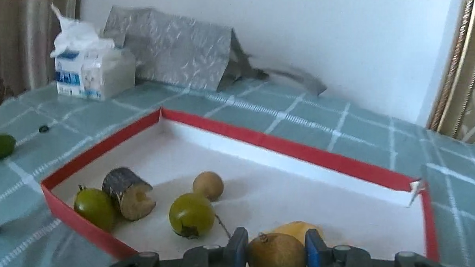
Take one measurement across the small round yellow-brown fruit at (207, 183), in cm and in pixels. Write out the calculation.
Real size: about 2.7 cm
Edges: (195, 177), (222, 191)
Size in the image = sqrt((222 - 195)^2 + (191 - 177)^2) = 30 px
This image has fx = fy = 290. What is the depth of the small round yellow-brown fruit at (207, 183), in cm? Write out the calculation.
Depth = focal length * real size / size in the image = 290 * 2.7 / 30 = 26.1 cm
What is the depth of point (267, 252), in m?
0.124
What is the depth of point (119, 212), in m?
0.214
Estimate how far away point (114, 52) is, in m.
0.409
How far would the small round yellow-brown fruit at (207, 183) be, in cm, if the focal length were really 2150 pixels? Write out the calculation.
Depth = focal length * real size / size in the image = 2150 * 2.7 / 30 = 193.5 cm
